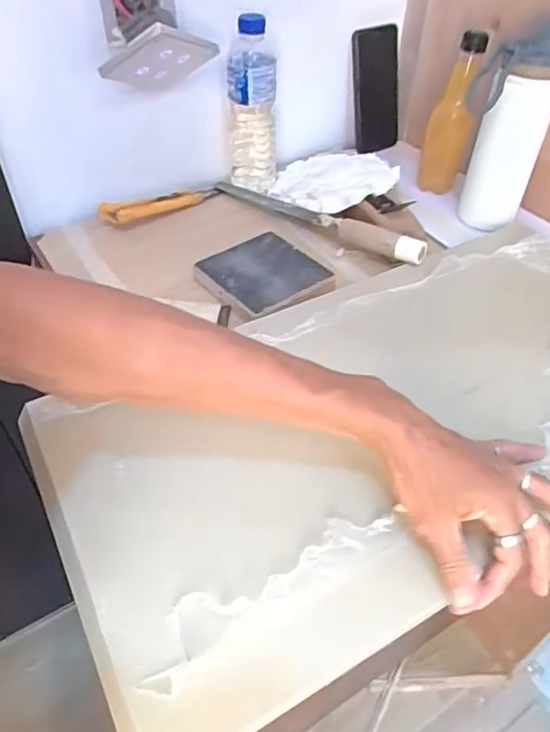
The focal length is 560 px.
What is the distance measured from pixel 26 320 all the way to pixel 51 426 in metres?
0.180

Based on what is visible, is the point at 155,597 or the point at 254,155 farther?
the point at 254,155

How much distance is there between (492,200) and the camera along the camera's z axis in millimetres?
704

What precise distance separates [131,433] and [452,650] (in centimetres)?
114.6

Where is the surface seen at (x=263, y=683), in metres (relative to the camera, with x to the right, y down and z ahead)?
(-0.007, 0.188, 0.331)

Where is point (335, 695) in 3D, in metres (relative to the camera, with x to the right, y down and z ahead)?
(0.118, 0.639, 1.083)

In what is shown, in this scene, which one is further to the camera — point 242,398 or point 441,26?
point 441,26

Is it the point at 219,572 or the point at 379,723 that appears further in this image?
the point at 379,723

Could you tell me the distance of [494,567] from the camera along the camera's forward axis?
36.9 centimetres

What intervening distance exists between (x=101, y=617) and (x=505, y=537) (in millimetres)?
266

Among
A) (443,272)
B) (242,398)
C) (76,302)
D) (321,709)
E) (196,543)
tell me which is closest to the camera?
(76,302)

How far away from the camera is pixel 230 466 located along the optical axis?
17.30 inches

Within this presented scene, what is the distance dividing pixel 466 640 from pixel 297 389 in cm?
120.4

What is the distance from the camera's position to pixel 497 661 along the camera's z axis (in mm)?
1234

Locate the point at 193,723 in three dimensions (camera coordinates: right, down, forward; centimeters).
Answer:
(-4.6, 20.2, 31.7)

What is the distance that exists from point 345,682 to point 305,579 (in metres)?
0.871

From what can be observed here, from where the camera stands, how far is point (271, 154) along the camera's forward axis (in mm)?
777

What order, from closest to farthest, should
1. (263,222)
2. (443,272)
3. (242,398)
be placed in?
(242,398) → (443,272) → (263,222)

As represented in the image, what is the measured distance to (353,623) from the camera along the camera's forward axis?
14.16 inches

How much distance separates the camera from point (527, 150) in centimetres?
65.4

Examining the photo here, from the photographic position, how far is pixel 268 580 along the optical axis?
0.363 metres

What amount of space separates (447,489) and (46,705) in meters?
1.240

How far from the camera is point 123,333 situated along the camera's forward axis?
1.064 ft
